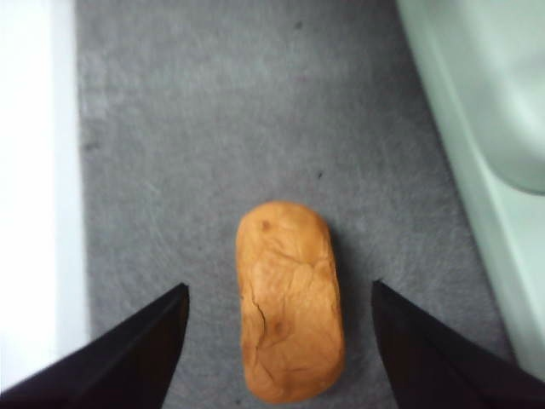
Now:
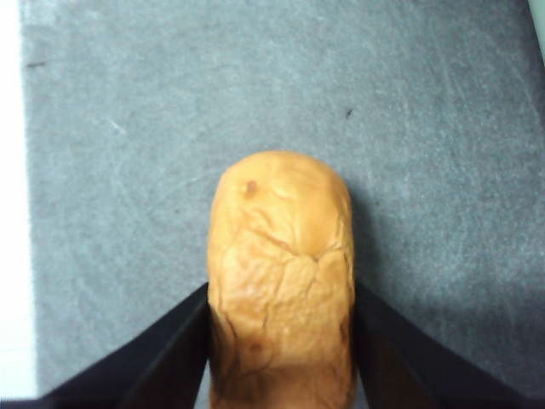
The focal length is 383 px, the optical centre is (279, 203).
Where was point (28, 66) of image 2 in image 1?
[85, 148]
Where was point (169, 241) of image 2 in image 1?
[194, 270]
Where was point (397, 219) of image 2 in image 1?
[357, 247]
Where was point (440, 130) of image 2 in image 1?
[383, 186]
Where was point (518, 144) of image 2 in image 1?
[436, 193]
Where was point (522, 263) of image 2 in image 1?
[445, 275]
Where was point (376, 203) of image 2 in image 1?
[343, 236]
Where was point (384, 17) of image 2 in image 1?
[340, 111]
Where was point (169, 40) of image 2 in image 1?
[191, 128]
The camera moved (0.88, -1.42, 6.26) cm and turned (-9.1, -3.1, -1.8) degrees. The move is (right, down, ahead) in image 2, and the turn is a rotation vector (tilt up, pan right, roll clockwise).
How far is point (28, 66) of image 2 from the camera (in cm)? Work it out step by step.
In image 1: (85, 148)
Lens distortion: small
Without the rotation = (85, 148) rotated by (9.1, 3.1, 1.8) degrees = (107, 80)
Shift in x = 107 - 28 = 79 px
Pixels from centre = 107 - 279 = -172 px
Depth = (focal length · move right - pixels from centre · move ahead) / shift = (383 · 0.88 - (-172) · 6.26) / 79 = (337.04 - (-1076.72)) / 79 = 1413.76 / 79 = 17.9 cm
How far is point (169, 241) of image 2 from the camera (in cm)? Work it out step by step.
In image 1: (194, 270)
Lens distortion: small
Without the rotation = (194, 270) rotated by (9.1, 3.1, 1.8) degrees = (216, 206)
Shift in x = 216 - 169 = 47 px
Pixels from centre = 216 - 279 = -63 px
Depth = (focal length · move right - pixels from centre · move ahead) / shift = (383 · 0.88 - (-63) · 6.26) / 47 = (337.04 - (-394.38)) / 47 = 731.42 / 47 = 15.6 cm
